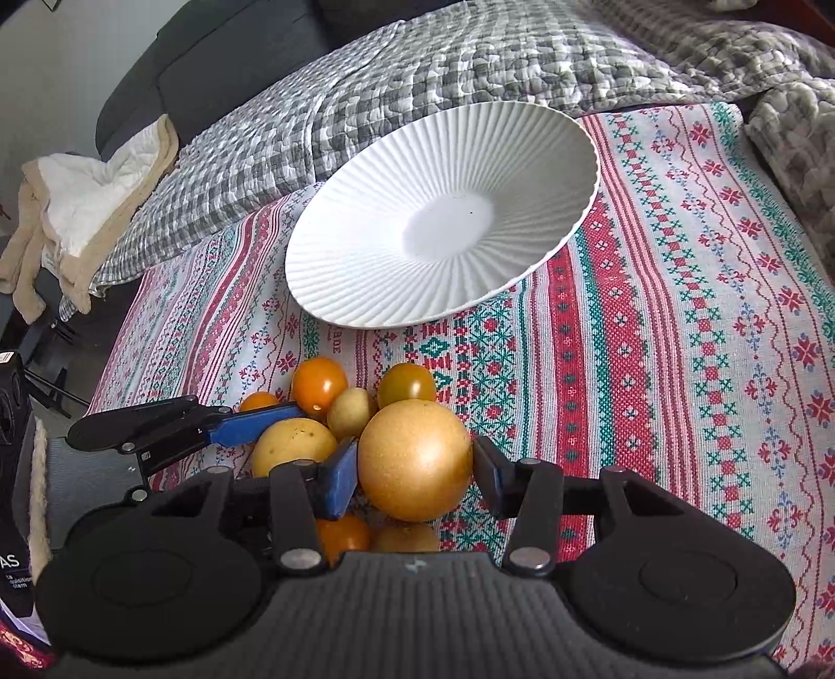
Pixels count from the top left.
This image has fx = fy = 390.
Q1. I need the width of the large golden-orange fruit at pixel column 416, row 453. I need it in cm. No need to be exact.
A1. 4 cm

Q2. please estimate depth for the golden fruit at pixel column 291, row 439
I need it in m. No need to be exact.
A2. 0.18 m

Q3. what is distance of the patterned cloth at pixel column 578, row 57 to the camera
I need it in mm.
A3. 233 mm

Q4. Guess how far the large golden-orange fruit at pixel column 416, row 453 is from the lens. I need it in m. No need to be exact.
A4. 0.12 m

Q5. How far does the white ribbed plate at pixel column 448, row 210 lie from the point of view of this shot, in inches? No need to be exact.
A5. 10 in

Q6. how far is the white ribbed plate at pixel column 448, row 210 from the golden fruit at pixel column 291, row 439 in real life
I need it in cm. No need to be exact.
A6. 18 cm

